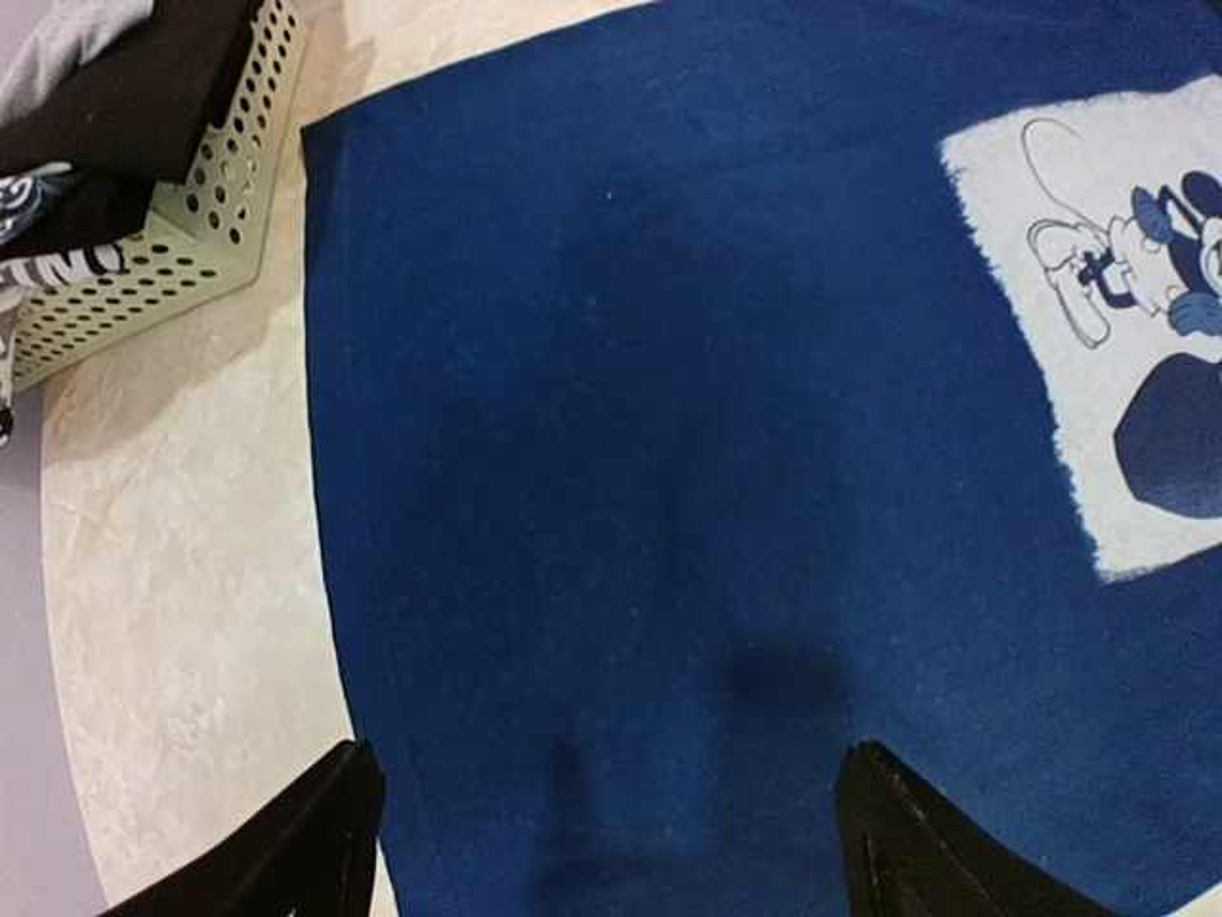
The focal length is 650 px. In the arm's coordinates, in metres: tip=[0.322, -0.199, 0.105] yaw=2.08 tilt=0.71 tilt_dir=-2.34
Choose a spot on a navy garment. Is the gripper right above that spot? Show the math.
Navy garment: at (697, 507)
Where the gripper would land: (687, 699)
Error right in the picture ~ 0.004 m
Error up in the picture ~ 0.060 m
Picture right, in the arm's axes = (cos(yaw), sin(yaw)) = (cos(2.08), sin(2.08)) = (-0.487, 0.873)
Picture up, in the arm's axes = (-sin(yaw), cos(yaw)) = (-0.873, -0.487)
Move = error right * picture right + error up * picture up = 0.004 * (-0.487, 0.873) + 0.060 * (-0.873, -0.487) = (-0.054, -0.026) m
Goal = tip + move = (0.322, -0.199) + (-0.054, -0.026) = (0.268, -0.225) m
Length of the move = sqrt((-0.054)**2 + (-0.026)**2) = 0.060 m
Lined up (within 0.02 m)? 0.060 >= 0.02, so no
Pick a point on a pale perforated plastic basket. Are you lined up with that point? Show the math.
Pale perforated plastic basket: at (197, 249)
Where the gripper would land: (687, 699)
Error right in the picture ~ -0.201 m
Error up in the picture ~ 0.169 m
Picture right, in the arm's axes = (cos(yaw), sin(yaw)) = (cos(2.08), sin(2.08)) = (-0.487, 0.873)
Picture up, in the arm's axes = (-sin(yaw), cos(yaw)) = (-0.873, -0.487)
Move = error right * picture right + error up * picture up = -0.201 * (-0.487, 0.873) + 0.169 * (-0.873, -0.487) = (-0.050, -0.258) m
Goal = tip + move = (0.322, -0.199) + (-0.050, -0.258) = (0.272, -0.457) m
Length of the move = sqrt((-0.050)**2 + (-0.258)**2) = 0.263 m
Lined up (within 0.02 m)? 0.263 >= 0.02, so no
